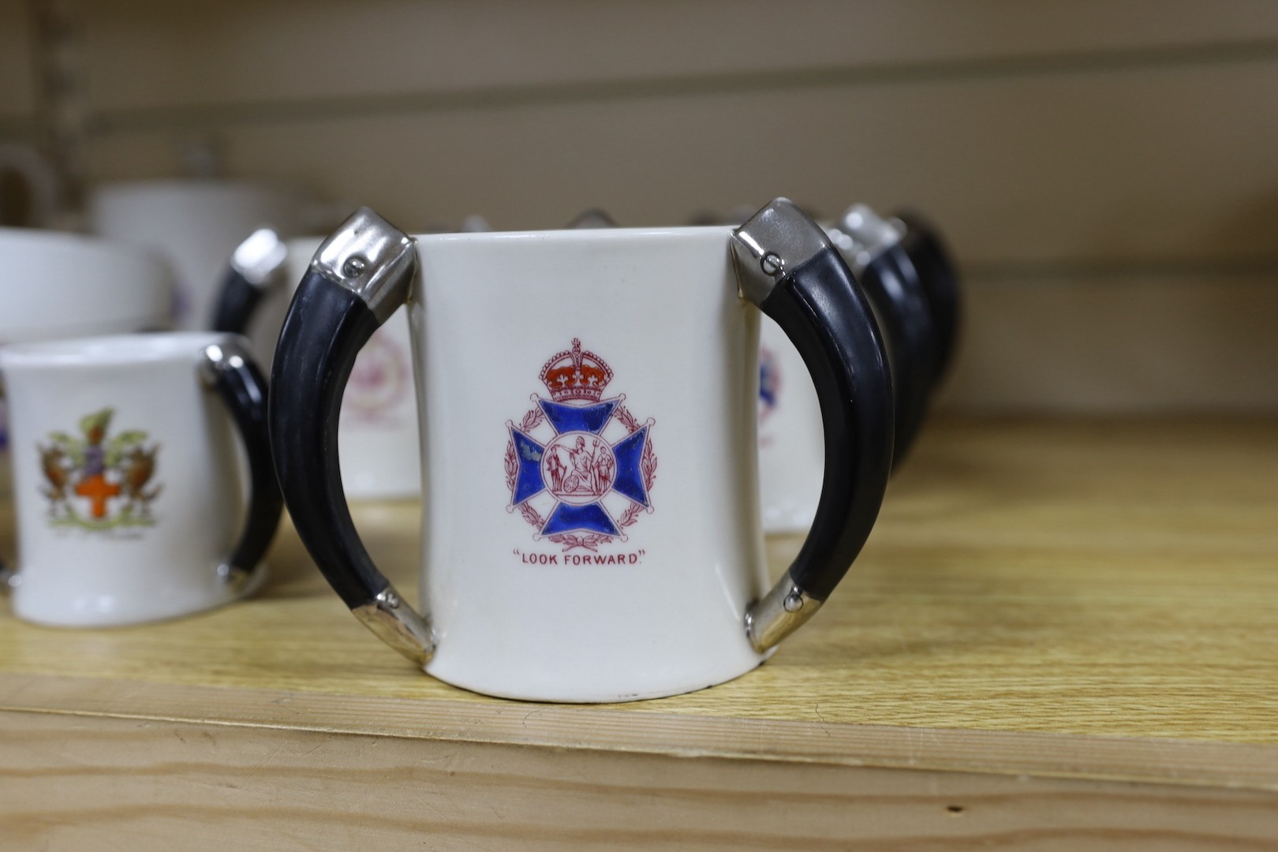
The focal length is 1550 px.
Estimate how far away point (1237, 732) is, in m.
0.37
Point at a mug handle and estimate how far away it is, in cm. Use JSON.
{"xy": [315, 410], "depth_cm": 39.1}
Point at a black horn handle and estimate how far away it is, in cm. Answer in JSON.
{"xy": [844, 397], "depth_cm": 38.1}
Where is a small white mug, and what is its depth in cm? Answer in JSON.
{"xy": [588, 445], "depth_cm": 38.8}
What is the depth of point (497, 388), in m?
0.39
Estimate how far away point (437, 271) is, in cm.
39.2
